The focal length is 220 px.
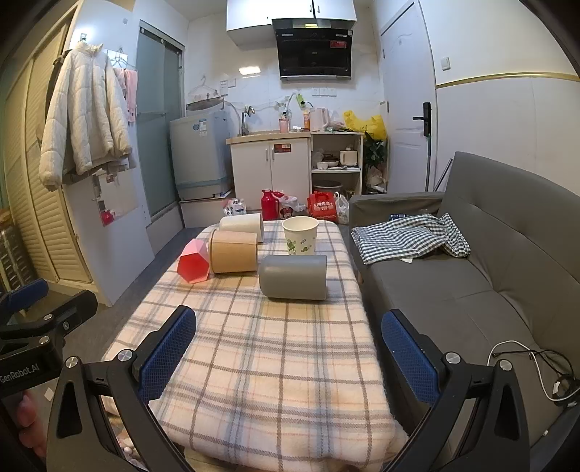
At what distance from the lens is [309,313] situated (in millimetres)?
329

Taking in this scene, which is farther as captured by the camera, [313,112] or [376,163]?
[376,163]

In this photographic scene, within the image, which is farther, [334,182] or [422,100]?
[334,182]

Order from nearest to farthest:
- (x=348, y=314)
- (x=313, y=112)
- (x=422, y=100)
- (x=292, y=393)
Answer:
1. (x=292, y=393)
2. (x=348, y=314)
3. (x=422, y=100)
4. (x=313, y=112)

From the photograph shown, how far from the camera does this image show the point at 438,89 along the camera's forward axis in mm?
924

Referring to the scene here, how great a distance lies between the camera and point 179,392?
0.201 metres

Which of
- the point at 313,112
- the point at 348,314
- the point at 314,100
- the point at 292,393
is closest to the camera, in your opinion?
the point at 292,393

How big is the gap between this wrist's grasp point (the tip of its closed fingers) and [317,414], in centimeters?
15.5

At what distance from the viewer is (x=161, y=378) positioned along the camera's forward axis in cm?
6.5

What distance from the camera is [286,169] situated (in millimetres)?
1918

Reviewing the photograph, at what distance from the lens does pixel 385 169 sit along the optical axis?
207.3cm

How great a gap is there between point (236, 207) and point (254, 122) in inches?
37.61

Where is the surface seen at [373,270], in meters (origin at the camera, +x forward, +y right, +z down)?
(0.793, 0.312, 0.100)

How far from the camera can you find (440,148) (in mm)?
1093

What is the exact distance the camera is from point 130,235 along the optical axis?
4.136ft

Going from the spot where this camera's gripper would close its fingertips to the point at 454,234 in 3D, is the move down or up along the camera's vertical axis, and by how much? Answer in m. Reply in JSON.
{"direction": "up", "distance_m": 0.082}

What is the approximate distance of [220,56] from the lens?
1.722 metres

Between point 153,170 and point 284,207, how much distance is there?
3.912ft

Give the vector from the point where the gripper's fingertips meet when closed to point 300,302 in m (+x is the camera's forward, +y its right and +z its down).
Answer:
(0.223, 0.016, 0.058)

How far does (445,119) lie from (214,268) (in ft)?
4.813

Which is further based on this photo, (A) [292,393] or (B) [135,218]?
(B) [135,218]

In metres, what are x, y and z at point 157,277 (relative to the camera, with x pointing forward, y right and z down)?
(1.322, -0.902, 0.227)

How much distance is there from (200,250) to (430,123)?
1570mm

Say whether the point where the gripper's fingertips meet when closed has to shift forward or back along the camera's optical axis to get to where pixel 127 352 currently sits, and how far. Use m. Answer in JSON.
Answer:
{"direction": "back", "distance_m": 0.068}

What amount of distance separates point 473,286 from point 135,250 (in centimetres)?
190.5

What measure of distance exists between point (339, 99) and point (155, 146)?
6.090 feet

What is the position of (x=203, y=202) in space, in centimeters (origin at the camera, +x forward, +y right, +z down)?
(197.6, -81.8, -39.1)
